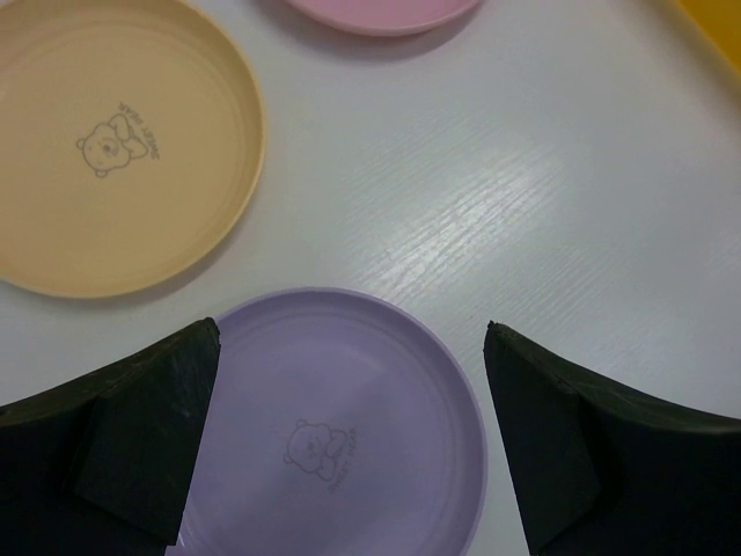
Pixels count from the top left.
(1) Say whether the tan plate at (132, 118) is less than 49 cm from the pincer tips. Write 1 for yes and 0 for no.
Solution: 1
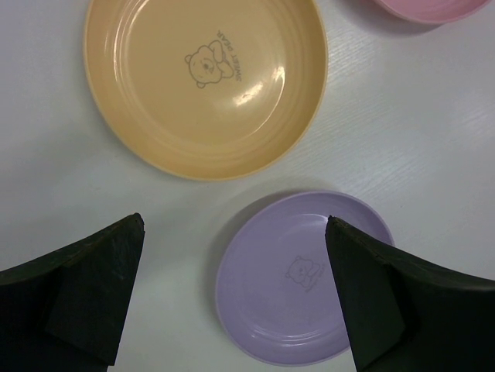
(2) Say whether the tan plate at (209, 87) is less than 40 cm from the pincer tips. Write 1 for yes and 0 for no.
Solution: 1
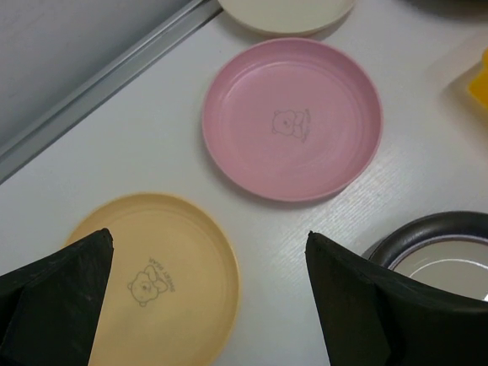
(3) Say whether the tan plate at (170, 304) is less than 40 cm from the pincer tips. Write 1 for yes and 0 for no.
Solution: 1
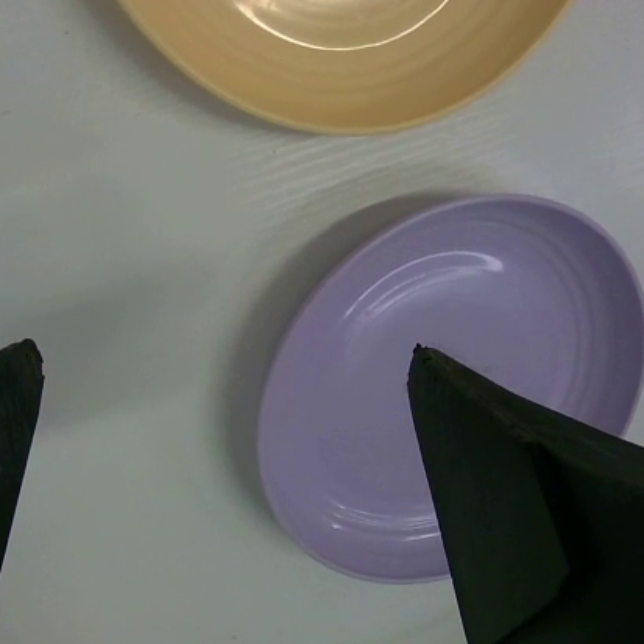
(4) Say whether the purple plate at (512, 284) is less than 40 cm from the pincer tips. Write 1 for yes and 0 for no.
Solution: 1
